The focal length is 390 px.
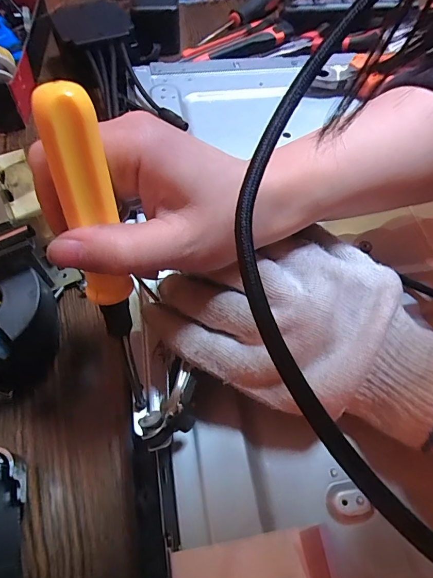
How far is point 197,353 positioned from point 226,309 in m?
0.03

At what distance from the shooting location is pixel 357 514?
205mm

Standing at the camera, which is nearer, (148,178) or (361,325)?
(148,178)

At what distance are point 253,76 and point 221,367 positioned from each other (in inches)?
12.97

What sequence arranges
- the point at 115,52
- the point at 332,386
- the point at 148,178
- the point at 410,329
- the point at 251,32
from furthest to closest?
the point at 251,32
the point at 115,52
the point at 410,329
the point at 332,386
the point at 148,178

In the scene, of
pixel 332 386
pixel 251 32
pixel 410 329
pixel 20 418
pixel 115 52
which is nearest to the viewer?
pixel 332 386

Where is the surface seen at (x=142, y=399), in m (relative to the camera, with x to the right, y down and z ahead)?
(-0.042, 0.062, 0.224)

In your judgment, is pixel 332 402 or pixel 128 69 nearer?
pixel 332 402

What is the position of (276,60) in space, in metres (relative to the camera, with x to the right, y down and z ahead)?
(0.064, -0.245, 0.419)

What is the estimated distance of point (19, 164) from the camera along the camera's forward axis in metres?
0.26

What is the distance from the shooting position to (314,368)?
0.20 metres

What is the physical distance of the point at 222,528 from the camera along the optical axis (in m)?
0.20

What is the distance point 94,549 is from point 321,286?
181mm

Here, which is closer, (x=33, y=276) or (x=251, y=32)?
(x=33, y=276)

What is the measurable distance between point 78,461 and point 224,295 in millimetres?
133

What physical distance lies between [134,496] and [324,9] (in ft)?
1.78

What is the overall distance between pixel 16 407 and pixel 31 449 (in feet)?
0.09

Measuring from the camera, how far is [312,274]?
20.0 centimetres

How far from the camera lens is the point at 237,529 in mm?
195

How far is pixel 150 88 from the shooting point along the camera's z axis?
0.38m

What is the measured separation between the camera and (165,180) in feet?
0.49

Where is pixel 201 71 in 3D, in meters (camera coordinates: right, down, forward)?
(-0.016, -0.223, 0.400)

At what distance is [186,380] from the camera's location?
199 millimetres
